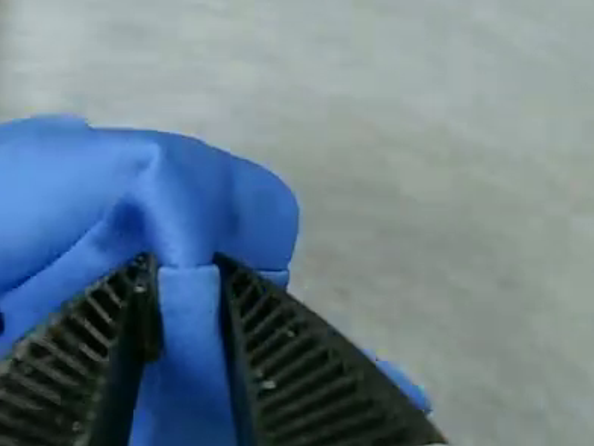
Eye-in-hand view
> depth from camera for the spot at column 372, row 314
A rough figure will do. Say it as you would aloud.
Three hundred seventy-seven millimetres.
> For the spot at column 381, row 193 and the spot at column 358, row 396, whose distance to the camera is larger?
The spot at column 381, row 193.
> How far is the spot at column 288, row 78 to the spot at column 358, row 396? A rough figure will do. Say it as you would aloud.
Three hundred thirty-three millimetres.
